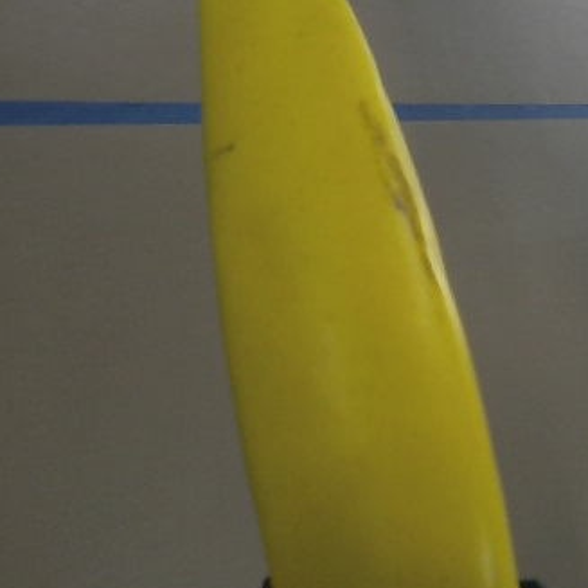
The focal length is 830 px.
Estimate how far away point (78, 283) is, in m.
0.328
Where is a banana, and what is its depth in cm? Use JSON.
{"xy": [374, 482], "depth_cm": 11.0}
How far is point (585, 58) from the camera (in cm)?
60.4
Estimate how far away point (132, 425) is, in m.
0.331
